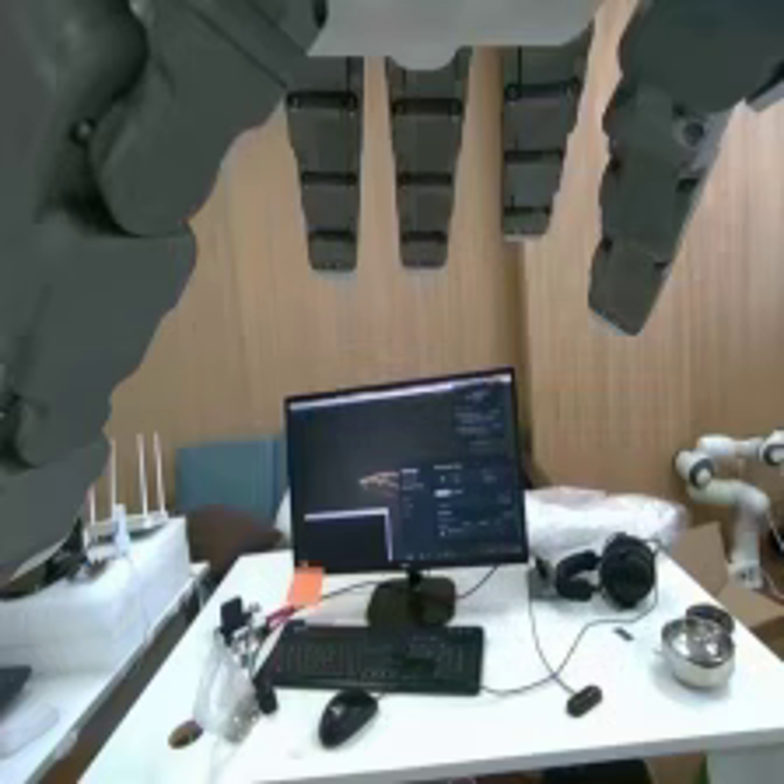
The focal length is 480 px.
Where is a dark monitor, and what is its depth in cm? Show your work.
Location: (414, 477)
Opposite edges: (293, 484), (520, 467)
Apparent size = sqrt((520 - 293)**2 + (484 - 467)**2) = 228 px
Real size ~ 52.4 cm
Distance from the camera = focal length * real size / apparent size = 480 * 52.4 / 228 = 110.3 cm
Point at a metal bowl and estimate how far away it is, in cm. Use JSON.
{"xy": [698, 652], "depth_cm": 79.8}
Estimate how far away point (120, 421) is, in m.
2.886
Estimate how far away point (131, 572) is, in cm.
111.4
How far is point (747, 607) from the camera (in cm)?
183.7
